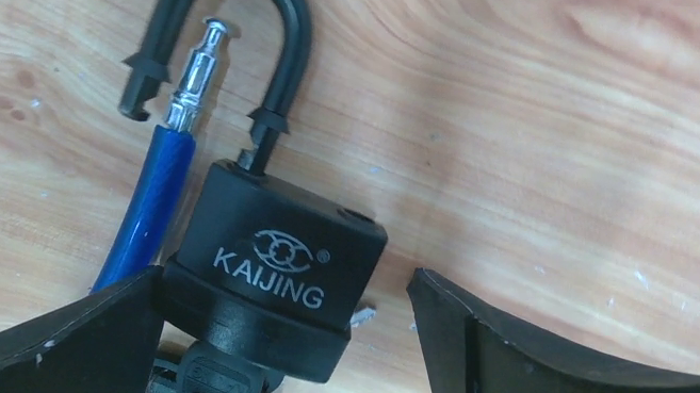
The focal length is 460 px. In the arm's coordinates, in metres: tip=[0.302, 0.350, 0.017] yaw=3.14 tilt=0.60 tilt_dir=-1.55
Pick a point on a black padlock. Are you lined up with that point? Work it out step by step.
Black padlock: at (267, 272)
Going straight down, the gripper lands at: (290, 277)
Offset right in the image ≈ -0.005 m
Offset up in the image ≈ 0.010 m
Image right, in the arm's axes = (cos(yaw), sin(yaw)) = (cos(3.14), sin(3.14)) = (-1.000, 0.002)
Image up, in the arm's axes = (-sin(yaw), cos(yaw)) = (-0.002, -1.000)
Move = offset right × image right + offset up × image up = -0.005 × (-1.000, 0.002) + 0.010 × (-0.002, -1.000) = (0.005, -0.010) m
New position = tip + move = (0.302, 0.350) + (0.005, -0.010) = (0.307, 0.340) m
Distance to move = √(0.005² + (-0.010)²) = 0.011 m
Lined up (within 0.02 m)? 0.011 < 0.02, so yes
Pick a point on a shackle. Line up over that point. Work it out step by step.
Shackle: at (142, 91)
Going straight down, the gripper lands at: (290, 277)
Offset right in the image ≈ -0.041 m
Offset up in the image ≈ 0.059 m
Image right, in the arm's axes = (cos(yaw), sin(yaw)) = (cos(3.14), sin(3.14)) = (-1.000, 0.002)
Image up, in the arm's axes = (-sin(yaw), cos(yaw)) = (-0.002, -1.000)
Move = offset right × image right + offset up × image up = -0.041 × (-1.000, 0.002) + 0.059 × (-0.002, -1.000) = (0.041, -0.059) m
New position = tip + move = (0.302, 0.350) + (0.041, -0.059) = (0.343, 0.291) m
Distance to move = √(0.041² + (-0.059)²) = 0.072 m
Lined up already (within 0.02 m)? 0.072 ≥ 0.02, so no
